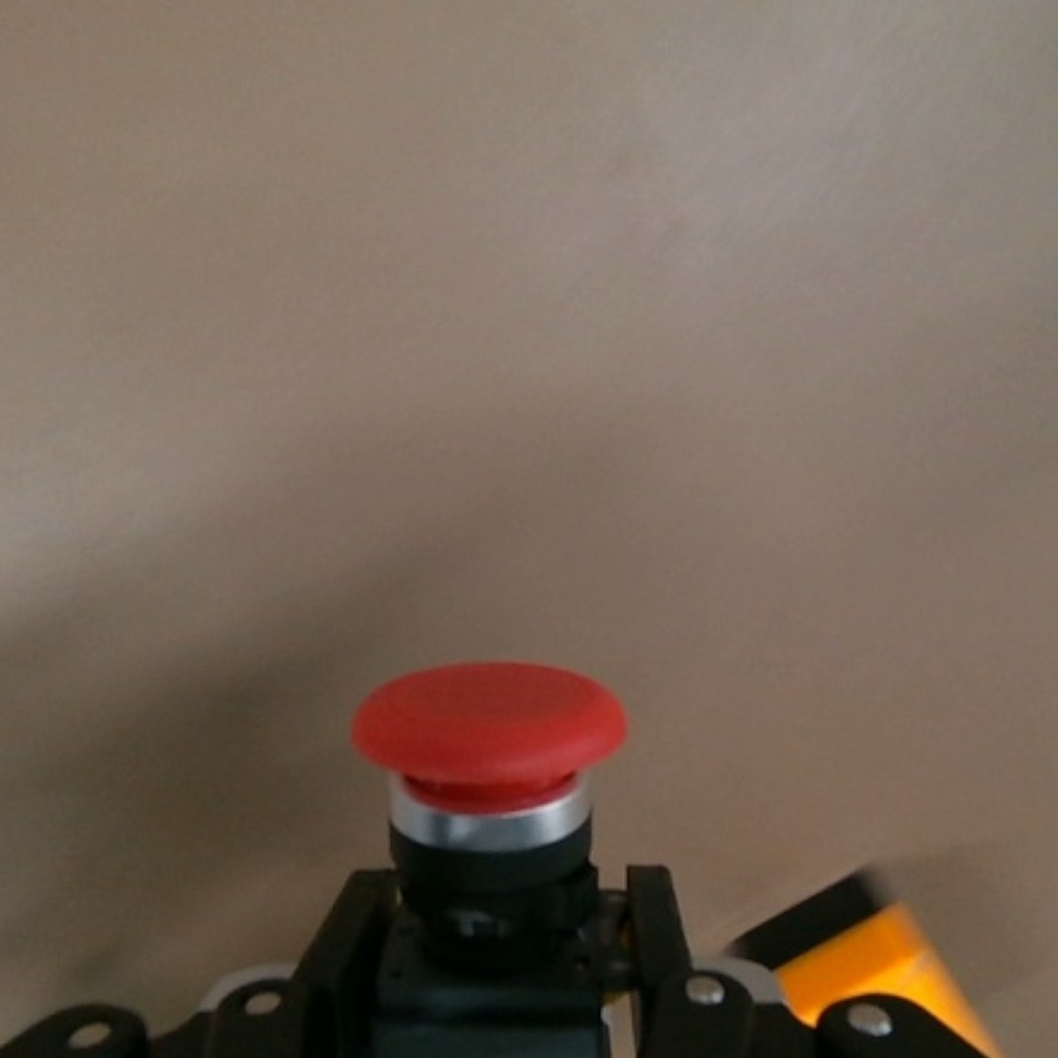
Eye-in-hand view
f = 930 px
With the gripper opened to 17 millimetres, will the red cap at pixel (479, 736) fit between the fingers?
No.
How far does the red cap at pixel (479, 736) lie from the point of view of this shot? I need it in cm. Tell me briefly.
The camera is separated from the red cap at pixel (479, 736) by 12.4 centimetres.
